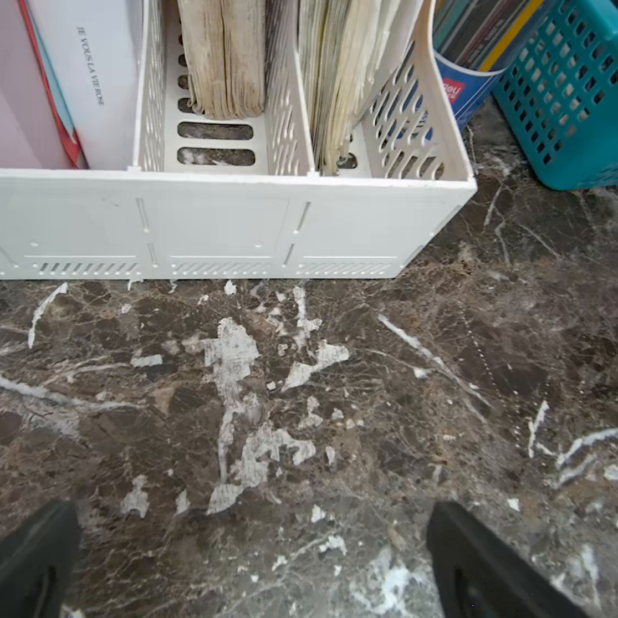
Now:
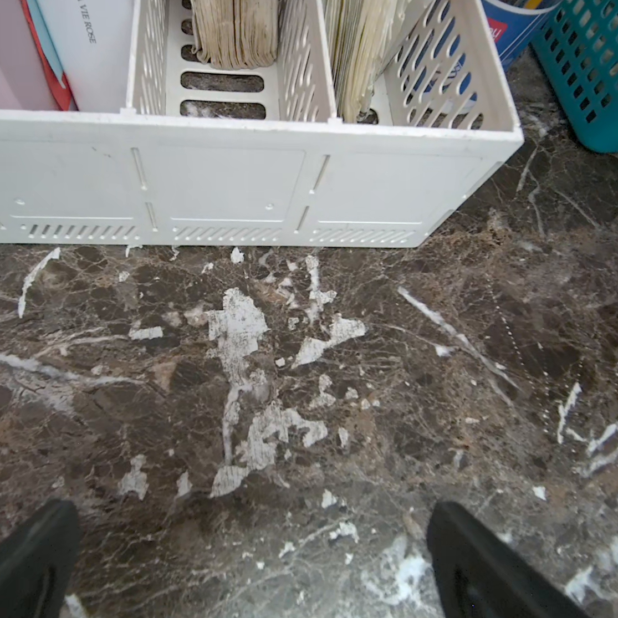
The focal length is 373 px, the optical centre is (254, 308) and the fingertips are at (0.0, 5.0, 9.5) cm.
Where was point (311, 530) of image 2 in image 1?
[302, 543]
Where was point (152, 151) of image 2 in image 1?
[154, 201]
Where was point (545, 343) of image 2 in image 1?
[514, 364]
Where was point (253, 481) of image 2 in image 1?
[247, 498]
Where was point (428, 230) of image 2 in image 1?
[403, 263]
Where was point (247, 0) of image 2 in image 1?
[237, 63]
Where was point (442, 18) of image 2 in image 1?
[407, 78]
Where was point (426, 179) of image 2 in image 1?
[395, 220]
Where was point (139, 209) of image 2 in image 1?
[141, 248]
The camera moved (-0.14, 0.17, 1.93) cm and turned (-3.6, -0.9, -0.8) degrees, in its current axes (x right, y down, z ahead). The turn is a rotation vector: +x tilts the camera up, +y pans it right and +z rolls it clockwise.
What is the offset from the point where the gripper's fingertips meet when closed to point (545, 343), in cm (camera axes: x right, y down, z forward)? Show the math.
In image 1: (514, 364)
Lens distortion: small
Corrected for the turn = (514, 364) rotated by (3.6, 0.9, 0.8) degrees = (520, 344)
Parallax in x = 520 - 545 = -25 px
Pixels from centre = 520 - 254 = 266 px
Depth = (focal length * move right - pixels from centre * move ahead) / parallax = (373 * (-0.14) - 266 * 1.93) / (-25) = (-52.22 - 513.38) / (-25) = -565.6 / (-25) = 22.6 cm
Right of the camera = (x - centre x) * depth / focal length = (545 - 254) * 22.6 / 373 = 17.6 cm
Down from the camera = (y - centre y) * depth / focal length = (343 - 308) * 22.6 / 373 = 2.1 cm
From the fingertips = (right, down, depth) - fingertips = (17.6, 2.1, 22.6) - (0.0, 5.0, 9.5) = (17.6, -2.9, 13.1) cm
Between the fingers? no
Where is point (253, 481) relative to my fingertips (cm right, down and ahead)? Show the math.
In image 1: (247, 498)
Lens distortion: small, but non-square pixels can throw off triangulation
Depth by eye ~ 18.9 cm
Right of the camera ~ 0.0 cm
Down from the camera ~ 8.2 cm
From the fingertips = (right, down, depth) - fingertips = (0.0, 8.2, 18.9) - (0.0, 5.0, 9.5) = (0.0, 3.2, 9.4) cm
Between the fingers? no
